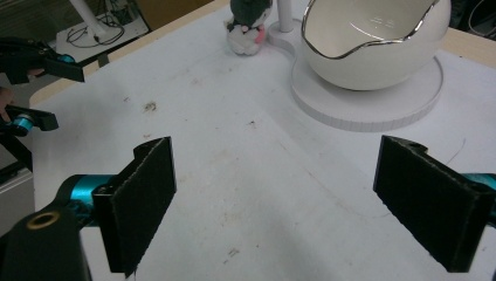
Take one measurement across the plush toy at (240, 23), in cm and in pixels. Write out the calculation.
True span ~ 5.4 cm
Edge pixels: (227, 21), (264, 29)
Apparent span = sqrt((264 - 227)**2 + (29 - 21)**2) = 38 px
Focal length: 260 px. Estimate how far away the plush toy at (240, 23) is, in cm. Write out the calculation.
Depth = focal length * true span / apparent span = 260 * 5.4 / 38 = 36.9 cm
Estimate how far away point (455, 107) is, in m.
0.260
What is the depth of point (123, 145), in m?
0.321
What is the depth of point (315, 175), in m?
0.243
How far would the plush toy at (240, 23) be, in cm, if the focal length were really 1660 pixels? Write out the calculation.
Depth = focal length * true span / apparent span = 1660 * 5.4 / 38 = 235.9 cm
